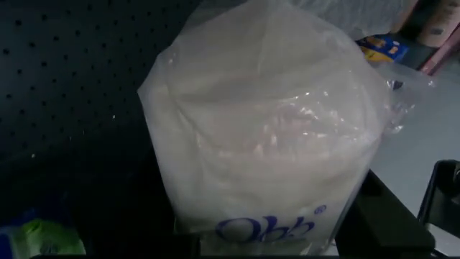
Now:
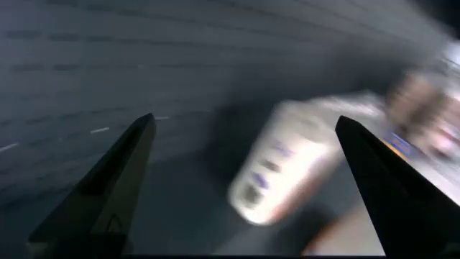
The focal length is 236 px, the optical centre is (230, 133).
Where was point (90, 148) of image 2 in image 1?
[91, 117]
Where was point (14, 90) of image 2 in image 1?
[20, 89]
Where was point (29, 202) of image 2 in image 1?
[66, 160]
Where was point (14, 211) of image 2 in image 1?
[58, 166]
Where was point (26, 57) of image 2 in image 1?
[17, 66]
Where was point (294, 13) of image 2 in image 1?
out of view
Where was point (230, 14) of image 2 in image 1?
out of view
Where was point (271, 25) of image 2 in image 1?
out of view
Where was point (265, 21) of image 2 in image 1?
out of view
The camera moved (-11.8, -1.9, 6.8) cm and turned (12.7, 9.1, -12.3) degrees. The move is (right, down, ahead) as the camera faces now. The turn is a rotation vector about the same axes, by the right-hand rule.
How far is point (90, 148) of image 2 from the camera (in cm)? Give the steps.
Match in image 1: (91, 117)
Lens distortion: small
Corrected for the turn = (91, 117) rotated by (-12.7, -9.1, 12.3) degrees = (38, 133)
Shift in x = 38 - 90 = -52 px
Pixels from centre = 38 - 230 = -192 px
Depth = (focal length × move right - pixels from centre × move ahead) / shift = (236 × (-11.8) - (-192) × 6.8) / (-52) = (-2784.8 - (-1305.6)) / (-52) = -1479.2 / (-52) = 28.4 cm
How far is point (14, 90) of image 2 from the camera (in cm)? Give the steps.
Match in image 1: (20, 89)
Lens distortion: small
Corrected for the turn = (20, 89) rotated by (-12.7, -9.1, 12.3) degrees = (-36, 85)
Shift in x = -36 - 14 = -50 px
Pixels from centre = -36 - 230 = -266 px
Depth = (focal length × move right - pixels from centre × move ahead) / shift = (236 × (-11.8) - (-266) × 6.8) / (-50) = (-2784.8 - (-1808.8)) / (-50) = -976 / (-50) = 19.5 cm
